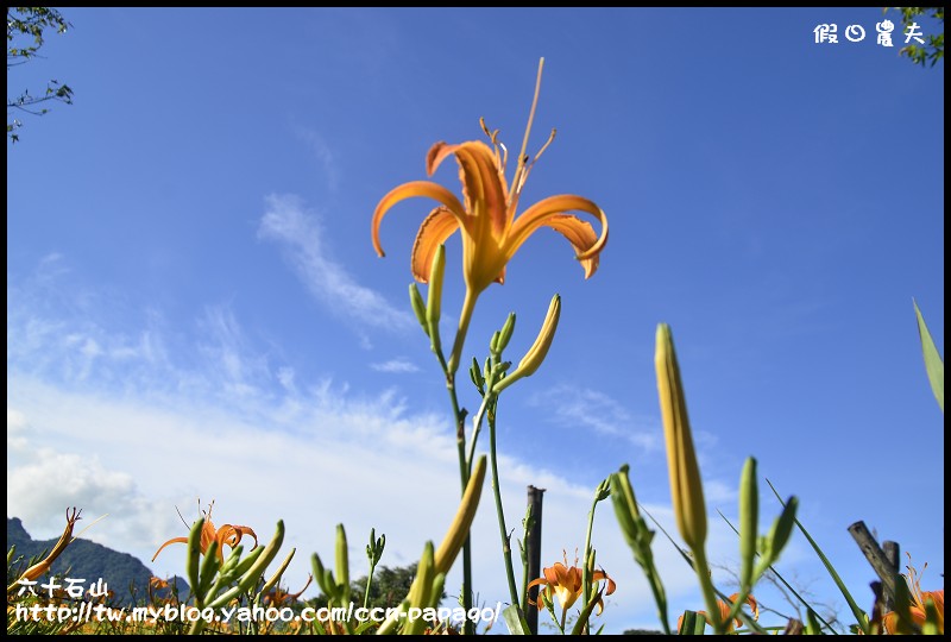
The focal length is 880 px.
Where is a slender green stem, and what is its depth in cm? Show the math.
Location: (465, 482)
Edge pixels: (439, 353), (472, 634)
Size in pixels = √((472 − 439)² + (634 − 353)²) = 283 px
Physical size ≈ 12.6 cm
Distance = focal length × physical size / size in pixels = 880 × 12.6 / 283 = 39.2 cm
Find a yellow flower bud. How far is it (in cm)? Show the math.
Location: (680, 445)
Edge pixels: (661, 323), (697, 549)
Size in pixels = √((697 − 661)² + (549 − 323)²) = 229 px
Physical size ≈ 8.5 cm
Distance = focal length × physical size / size in pixels = 880 × 8.5 / 229 = 32.7 cm
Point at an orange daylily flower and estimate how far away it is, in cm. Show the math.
Location: (489, 218)
Edge pixels: (372, 225), (603, 213)
Size in pixels = √((603 − 372)² + (225 − 213)²) = 231 px
Physical size ≈ 12.0 cm
Distance = focal length × physical size / size in pixels = 880 × 12.0 / 231 = 45.7 cm
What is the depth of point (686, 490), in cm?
32.8
